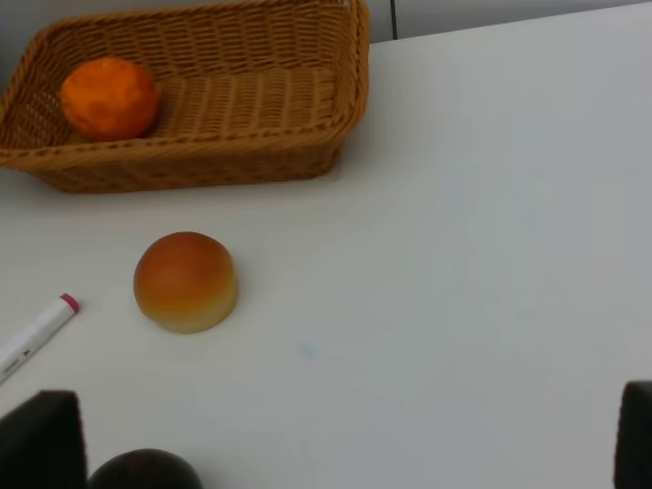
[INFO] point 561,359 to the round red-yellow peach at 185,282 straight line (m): 0.23
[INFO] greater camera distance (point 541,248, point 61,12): point 61,12
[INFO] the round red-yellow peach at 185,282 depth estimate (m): 0.44
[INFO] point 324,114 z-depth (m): 0.59
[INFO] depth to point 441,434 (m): 0.39
